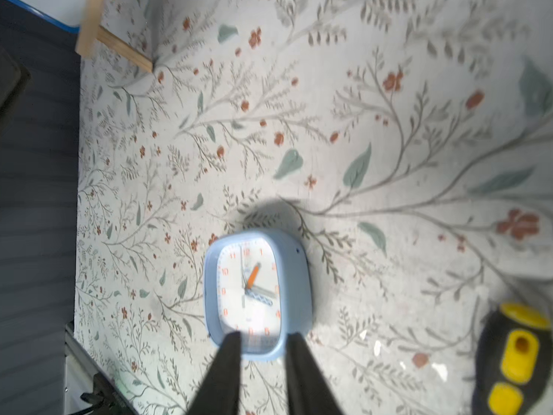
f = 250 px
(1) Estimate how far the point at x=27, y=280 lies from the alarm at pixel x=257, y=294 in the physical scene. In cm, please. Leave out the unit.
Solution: 62.6
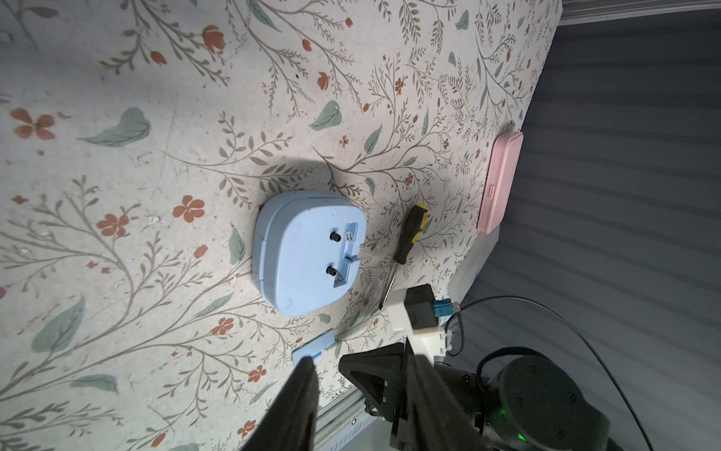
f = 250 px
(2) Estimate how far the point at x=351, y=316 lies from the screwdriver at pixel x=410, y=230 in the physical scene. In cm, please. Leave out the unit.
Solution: 13.0
